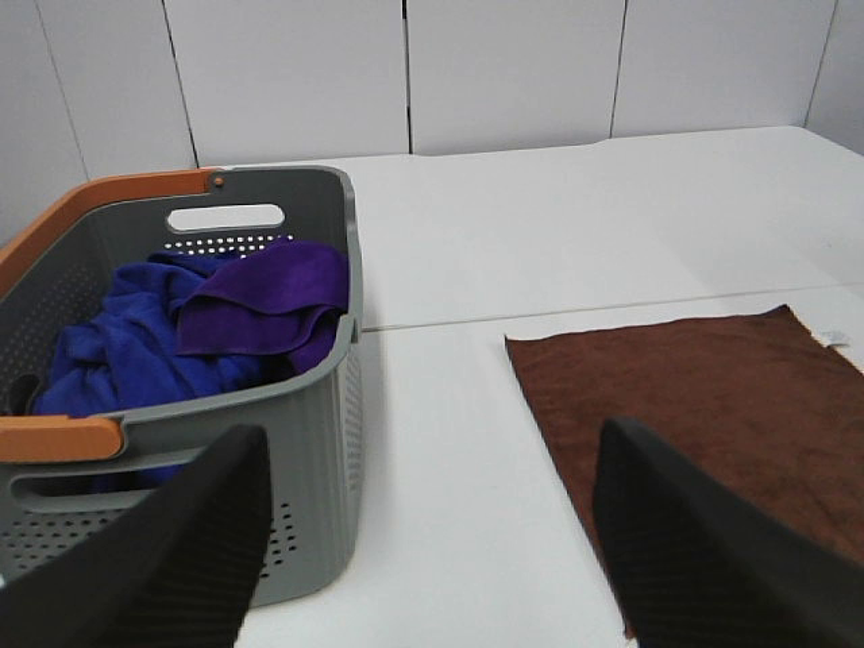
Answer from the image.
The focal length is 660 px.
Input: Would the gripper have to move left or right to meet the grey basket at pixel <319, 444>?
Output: Left.
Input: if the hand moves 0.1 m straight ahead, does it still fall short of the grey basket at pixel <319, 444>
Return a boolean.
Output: True
